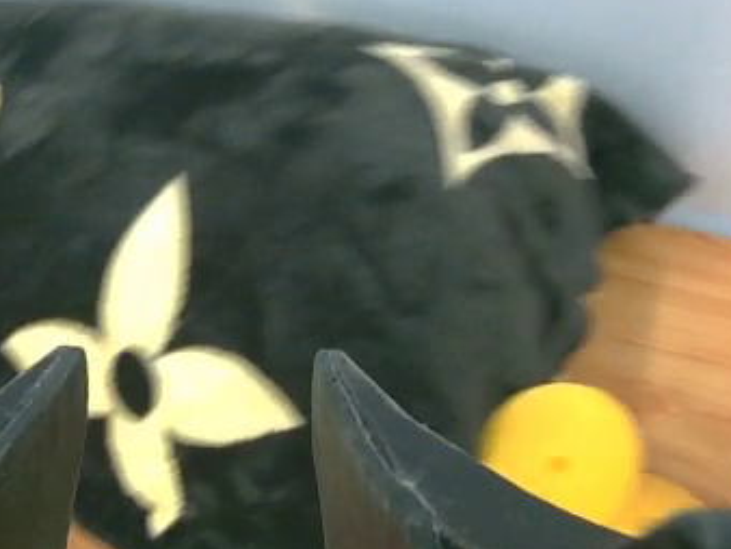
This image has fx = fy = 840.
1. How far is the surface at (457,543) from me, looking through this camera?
It's roughly 6.8 cm from the lens.
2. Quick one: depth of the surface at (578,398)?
About 41.5 cm.
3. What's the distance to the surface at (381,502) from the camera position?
The surface at (381,502) sits about 8.6 cm away.
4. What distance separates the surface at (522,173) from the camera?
Close to 47.7 cm.
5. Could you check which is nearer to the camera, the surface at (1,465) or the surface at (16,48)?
Closer: the surface at (1,465)
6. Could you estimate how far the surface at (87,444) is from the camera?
Close to 43.6 cm.
